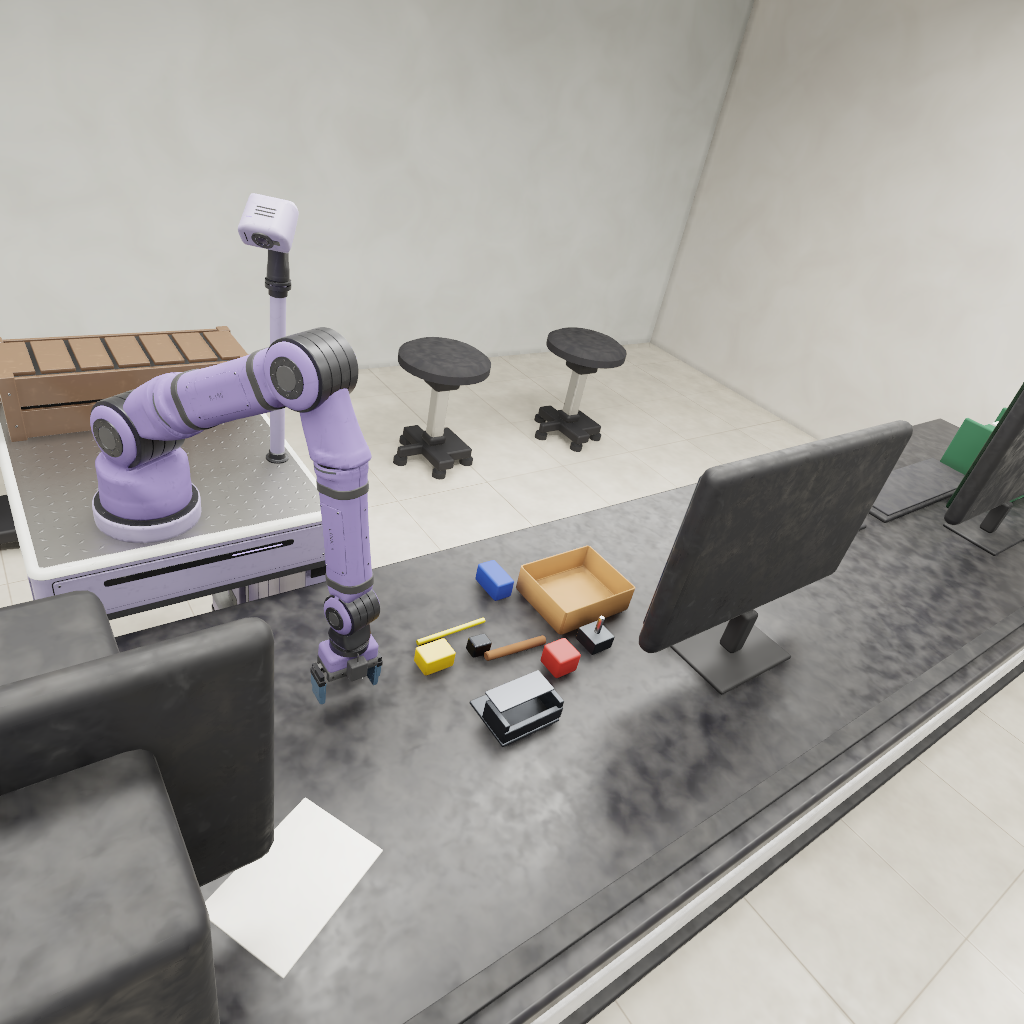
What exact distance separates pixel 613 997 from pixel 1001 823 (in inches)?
75.94

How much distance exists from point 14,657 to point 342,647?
1.752 ft

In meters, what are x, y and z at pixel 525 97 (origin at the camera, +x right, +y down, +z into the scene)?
(0.076, -2.331, 4.024)

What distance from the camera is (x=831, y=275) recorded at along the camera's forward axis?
4.503 metres

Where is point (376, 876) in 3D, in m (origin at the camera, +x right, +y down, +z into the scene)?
(-0.208, 0.559, 1.098)

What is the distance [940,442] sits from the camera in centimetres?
304.6

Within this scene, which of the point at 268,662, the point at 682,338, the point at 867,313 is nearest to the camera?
the point at 268,662

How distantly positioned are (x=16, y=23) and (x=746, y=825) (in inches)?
141.60

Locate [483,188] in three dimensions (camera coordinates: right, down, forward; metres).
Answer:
(-0.167, -1.893, 4.187)

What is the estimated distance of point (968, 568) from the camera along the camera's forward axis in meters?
2.210

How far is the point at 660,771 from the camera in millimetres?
1360

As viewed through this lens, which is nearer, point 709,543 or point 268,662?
point 268,662

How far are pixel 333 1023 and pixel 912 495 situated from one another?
2380 mm

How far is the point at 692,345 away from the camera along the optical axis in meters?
5.478

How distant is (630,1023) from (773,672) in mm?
902

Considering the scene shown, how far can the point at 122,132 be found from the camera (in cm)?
305.7

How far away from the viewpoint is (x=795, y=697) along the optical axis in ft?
5.234

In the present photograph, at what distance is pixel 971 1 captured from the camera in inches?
143.42

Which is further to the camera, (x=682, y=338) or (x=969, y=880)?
(x=682, y=338)

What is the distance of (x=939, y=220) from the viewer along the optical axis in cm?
395.6

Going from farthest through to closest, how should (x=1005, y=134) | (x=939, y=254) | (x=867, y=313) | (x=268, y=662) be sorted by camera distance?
(x=867, y=313)
(x=939, y=254)
(x=1005, y=134)
(x=268, y=662)

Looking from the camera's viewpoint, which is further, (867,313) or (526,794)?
(867,313)

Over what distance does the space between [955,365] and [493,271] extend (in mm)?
2760
